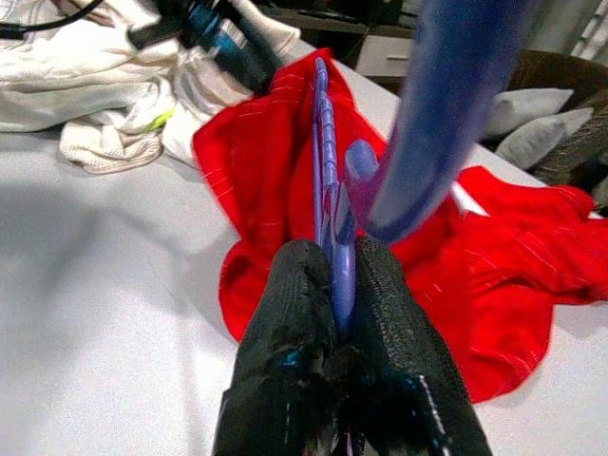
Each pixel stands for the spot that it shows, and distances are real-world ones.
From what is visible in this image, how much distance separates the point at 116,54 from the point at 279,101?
1.050 ft

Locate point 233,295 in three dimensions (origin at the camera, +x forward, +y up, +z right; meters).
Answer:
(0.248, -0.046, -0.045)

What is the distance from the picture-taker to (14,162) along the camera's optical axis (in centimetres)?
33.6

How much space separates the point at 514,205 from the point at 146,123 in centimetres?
41.1

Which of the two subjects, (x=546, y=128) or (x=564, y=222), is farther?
(x=546, y=128)

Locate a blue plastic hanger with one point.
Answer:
(446, 95)

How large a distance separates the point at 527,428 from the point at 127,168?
14.82 inches

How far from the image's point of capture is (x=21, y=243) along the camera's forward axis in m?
0.270

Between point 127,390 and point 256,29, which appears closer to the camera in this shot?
point 127,390

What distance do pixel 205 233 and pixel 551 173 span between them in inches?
45.18

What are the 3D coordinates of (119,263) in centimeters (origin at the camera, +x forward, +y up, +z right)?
(27.5, -2.8, -13.2)

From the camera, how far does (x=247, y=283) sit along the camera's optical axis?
25.0 cm

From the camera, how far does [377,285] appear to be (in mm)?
69

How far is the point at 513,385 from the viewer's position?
0.256 metres

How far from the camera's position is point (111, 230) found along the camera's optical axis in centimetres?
29.9

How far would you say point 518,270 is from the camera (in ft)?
0.998

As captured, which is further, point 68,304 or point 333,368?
point 68,304

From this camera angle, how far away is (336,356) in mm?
63
